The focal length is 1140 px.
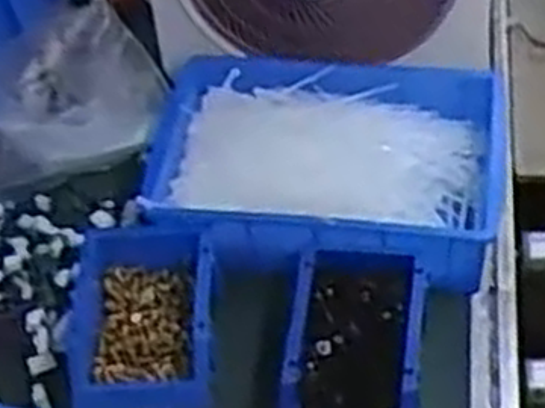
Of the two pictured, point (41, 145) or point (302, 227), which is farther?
point (41, 145)

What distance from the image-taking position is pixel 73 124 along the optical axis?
1.047m

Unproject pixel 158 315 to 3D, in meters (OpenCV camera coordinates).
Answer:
(-0.091, 0.089, 0.921)

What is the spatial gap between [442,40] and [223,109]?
232 millimetres

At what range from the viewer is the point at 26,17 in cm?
114.7

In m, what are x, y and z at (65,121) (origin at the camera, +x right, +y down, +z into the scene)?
(-0.186, -0.074, 1.046)

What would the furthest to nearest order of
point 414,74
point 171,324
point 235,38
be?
point 235,38 → point 414,74 → point 171,324

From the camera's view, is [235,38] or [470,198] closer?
[470,198]

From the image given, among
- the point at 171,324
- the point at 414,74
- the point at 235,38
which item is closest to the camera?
the point at 171,324

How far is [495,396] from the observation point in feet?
3.012

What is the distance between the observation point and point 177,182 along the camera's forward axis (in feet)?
3.191

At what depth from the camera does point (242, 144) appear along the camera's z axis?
3.280 feet

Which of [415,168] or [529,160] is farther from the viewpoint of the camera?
[529,160]

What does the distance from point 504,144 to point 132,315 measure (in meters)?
0.371

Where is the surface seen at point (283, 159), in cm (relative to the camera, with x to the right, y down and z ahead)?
(1.0, -3.9, 99.8)

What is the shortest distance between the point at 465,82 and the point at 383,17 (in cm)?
12.6

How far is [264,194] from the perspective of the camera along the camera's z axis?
38.77 inches

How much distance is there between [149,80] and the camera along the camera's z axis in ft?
3.606

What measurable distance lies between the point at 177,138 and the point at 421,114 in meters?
0.224

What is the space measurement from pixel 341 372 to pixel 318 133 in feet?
0.796

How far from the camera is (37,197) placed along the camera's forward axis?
41.41 inches

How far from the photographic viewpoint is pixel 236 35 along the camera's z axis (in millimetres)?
1227

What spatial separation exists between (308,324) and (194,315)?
0.285 ft
